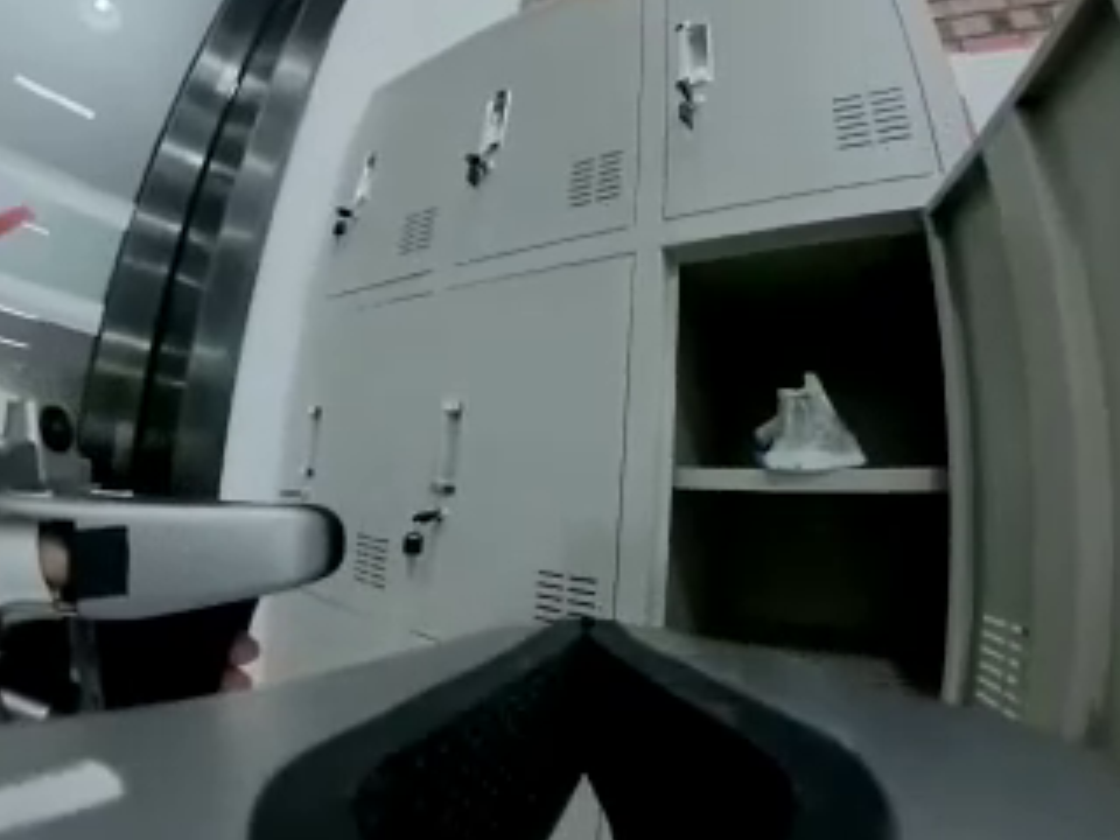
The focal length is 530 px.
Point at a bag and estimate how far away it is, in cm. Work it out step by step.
Position in the image: (806, 421)
Opposite edges: (761, 464), (838, 416)
Apparent size = √((838 - 761)² + (464 - 416)²) = 91 px
Physical size ≈ 8.0 cm
Distance = focal length · physical size / apparent size = 530 · 8.0 / 91 = 46.6 cm
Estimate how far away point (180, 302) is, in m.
0.706
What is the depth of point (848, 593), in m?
0.637
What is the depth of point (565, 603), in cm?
46.5
